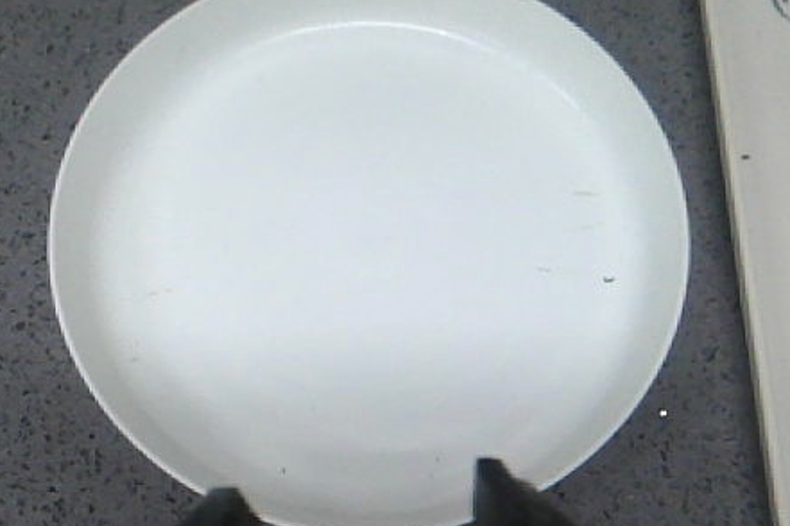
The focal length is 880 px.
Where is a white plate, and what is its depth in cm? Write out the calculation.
Location: (366, 238)
Edge pixels: (47, 246), (688, 246)
Apparent span = 688 − 47 = 641 px
Actual span ≈ 18.5 cm
Distance = focal length × actual span ÷ apparent span = 880 × 18.5 ÷ 641 = 25.4 cm
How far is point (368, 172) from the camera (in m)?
0.284
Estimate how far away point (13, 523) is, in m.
0.249
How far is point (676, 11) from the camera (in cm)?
30.3
